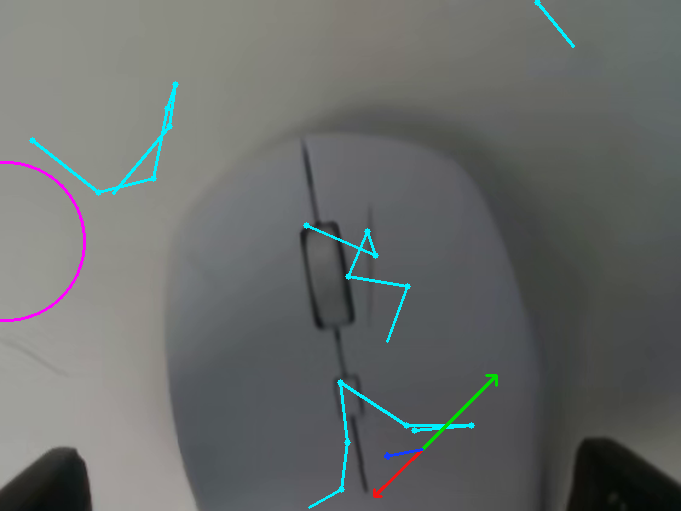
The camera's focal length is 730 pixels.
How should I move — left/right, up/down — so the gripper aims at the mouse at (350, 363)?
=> right by 5 mm, then up by 19 mm
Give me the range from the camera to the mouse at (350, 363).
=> roughly 120 mm
